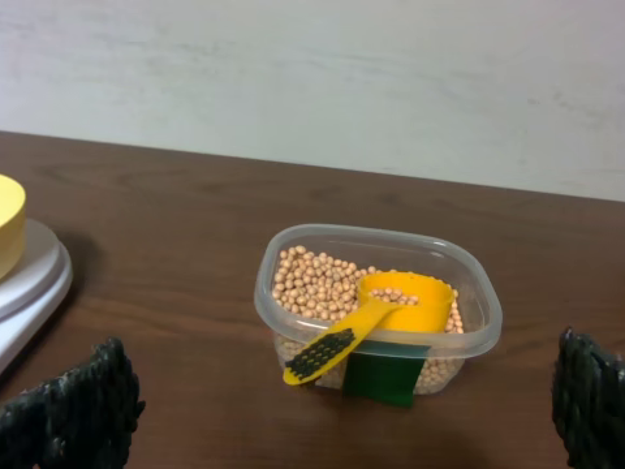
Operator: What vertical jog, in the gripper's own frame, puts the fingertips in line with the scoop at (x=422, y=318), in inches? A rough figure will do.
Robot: down: 4 in
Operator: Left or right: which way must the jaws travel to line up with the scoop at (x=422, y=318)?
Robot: right
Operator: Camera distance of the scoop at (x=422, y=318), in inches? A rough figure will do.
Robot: 11 in
